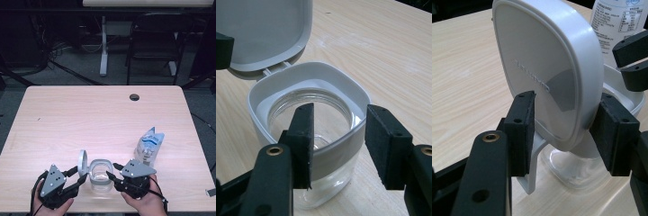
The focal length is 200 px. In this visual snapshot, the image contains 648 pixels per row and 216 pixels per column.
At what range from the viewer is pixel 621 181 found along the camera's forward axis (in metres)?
0.207

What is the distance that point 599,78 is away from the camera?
0.083 m

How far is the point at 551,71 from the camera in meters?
0.089

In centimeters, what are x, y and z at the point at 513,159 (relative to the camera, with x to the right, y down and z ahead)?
(-1.1, 2.1, 8.1)

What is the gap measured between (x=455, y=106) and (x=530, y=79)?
0.727ft

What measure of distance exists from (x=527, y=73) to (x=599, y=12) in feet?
0.701

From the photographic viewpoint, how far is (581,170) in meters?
0.214

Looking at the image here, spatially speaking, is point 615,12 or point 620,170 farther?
point 615,12

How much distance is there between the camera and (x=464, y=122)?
0.271 meters

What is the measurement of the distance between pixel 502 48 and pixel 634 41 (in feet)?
0.362

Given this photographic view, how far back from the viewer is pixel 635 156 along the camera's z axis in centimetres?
7.3

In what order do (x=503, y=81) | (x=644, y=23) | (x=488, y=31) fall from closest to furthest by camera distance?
(x=644, y=23) < (x=503, y=81) < (x=488, y=31)

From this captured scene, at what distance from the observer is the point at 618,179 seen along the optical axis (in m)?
0.209

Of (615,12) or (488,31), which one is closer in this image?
(615,12)

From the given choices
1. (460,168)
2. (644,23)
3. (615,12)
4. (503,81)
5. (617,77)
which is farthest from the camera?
(503,81)

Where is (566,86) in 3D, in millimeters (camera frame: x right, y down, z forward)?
(12, -9, 86)

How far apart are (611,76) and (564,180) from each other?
0.116 meters

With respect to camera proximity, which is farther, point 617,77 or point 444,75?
point 444,75

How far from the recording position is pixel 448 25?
493mm

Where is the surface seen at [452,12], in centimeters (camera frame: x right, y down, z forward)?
(-48.9, -53.2, 111.6)

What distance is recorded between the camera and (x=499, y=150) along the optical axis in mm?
66

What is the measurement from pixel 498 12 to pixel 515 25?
0.52 inches
